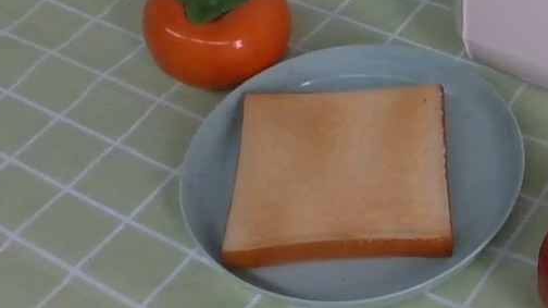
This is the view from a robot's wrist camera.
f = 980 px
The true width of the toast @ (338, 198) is 11.5 centimetres.
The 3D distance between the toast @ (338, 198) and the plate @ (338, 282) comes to 4.2 centimetres.
